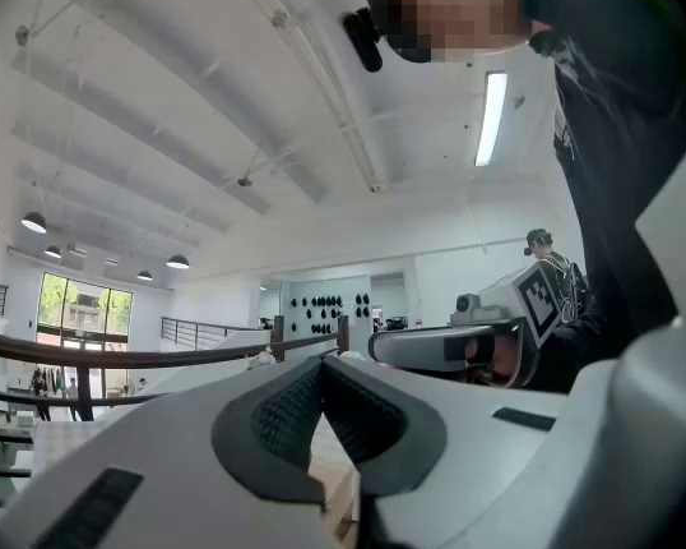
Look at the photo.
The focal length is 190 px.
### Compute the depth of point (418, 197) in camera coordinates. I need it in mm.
3093

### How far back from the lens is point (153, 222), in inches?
143.2

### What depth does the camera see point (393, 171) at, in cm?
298.0

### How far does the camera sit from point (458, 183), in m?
2.862

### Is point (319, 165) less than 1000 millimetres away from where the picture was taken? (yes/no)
No.

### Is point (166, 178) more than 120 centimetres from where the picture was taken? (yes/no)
Yes.

